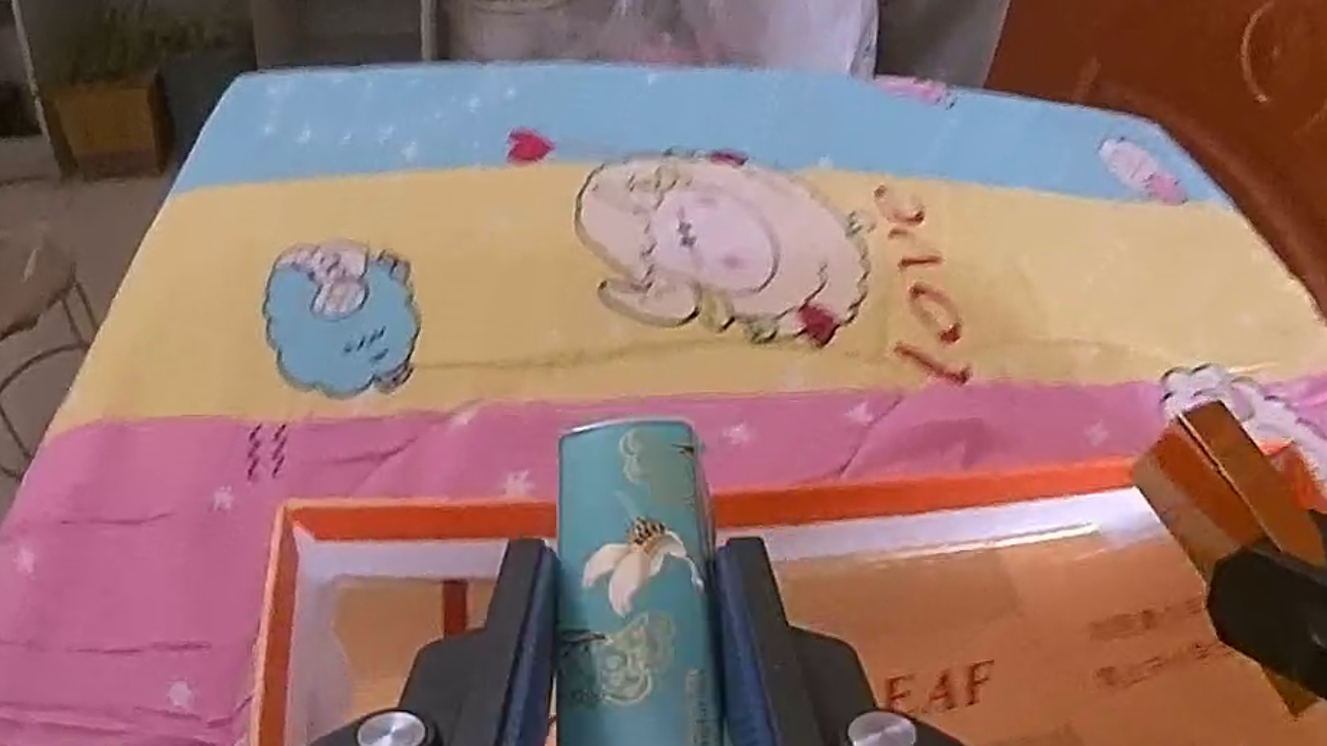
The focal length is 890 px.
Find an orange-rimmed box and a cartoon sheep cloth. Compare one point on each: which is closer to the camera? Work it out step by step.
Orange-rimmed box: at (1020, 607), depth ~ 21.6 cm
Cartoon sheep cloth: at (716, 236), depth ~ 32.7 cm
Comparison: 21.6 < 32.7
Closer to the camera: orange-rimmed box
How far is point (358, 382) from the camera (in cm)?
25.9
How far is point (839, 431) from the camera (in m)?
0.264
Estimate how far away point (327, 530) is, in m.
0.189
